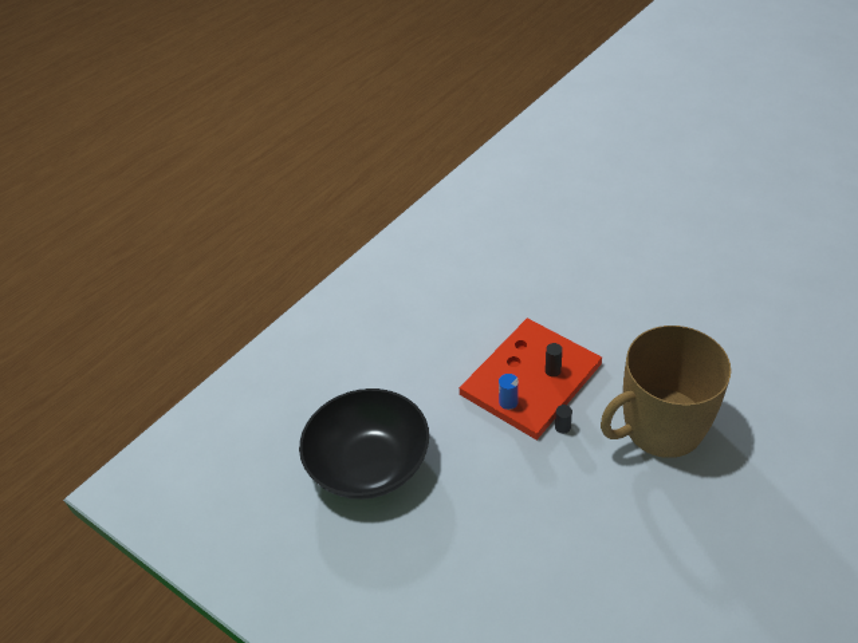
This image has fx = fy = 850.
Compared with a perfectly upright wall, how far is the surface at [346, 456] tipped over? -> 89°
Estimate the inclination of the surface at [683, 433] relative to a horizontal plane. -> 86°
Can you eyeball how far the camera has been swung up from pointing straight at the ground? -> 43°
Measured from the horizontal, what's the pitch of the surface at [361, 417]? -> 44°
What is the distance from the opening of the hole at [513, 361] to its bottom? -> 0.008 meters
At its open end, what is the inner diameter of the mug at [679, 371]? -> 0.096 meters
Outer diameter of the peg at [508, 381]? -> 0.020 meters
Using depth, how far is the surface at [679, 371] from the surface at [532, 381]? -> 0.154 meters
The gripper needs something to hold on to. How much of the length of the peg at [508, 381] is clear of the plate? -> 0.035 meters
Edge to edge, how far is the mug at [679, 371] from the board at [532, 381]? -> 0.053 meters
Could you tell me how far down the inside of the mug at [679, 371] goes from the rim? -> 0.091 meters
